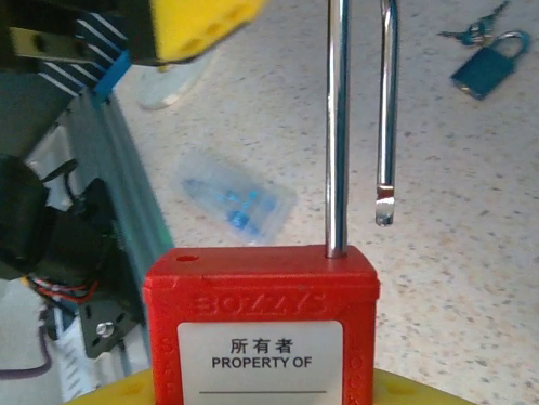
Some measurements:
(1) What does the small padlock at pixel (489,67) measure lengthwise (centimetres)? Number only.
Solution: 4.7
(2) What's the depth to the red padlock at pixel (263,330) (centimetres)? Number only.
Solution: 6.8
